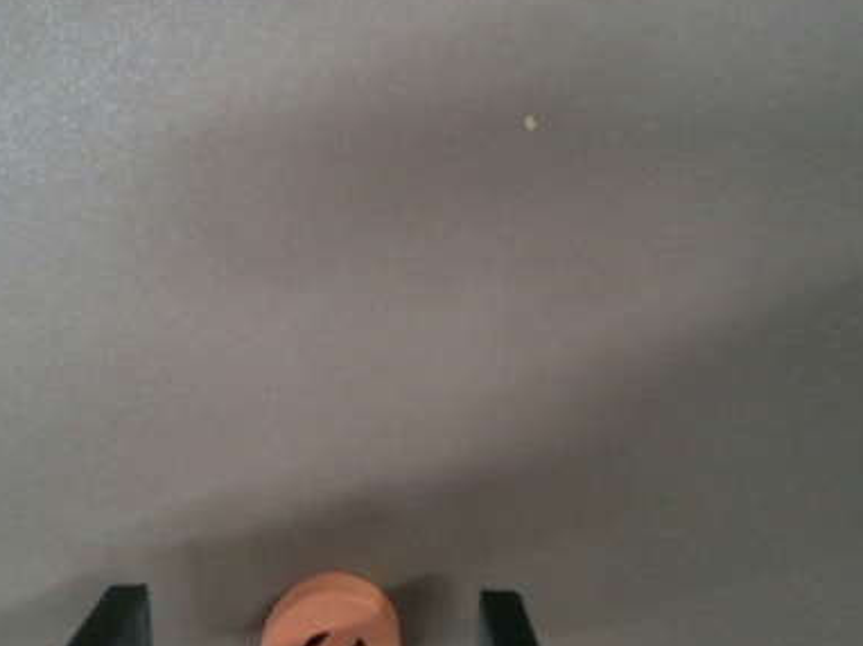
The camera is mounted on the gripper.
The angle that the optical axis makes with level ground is 76 degrees.
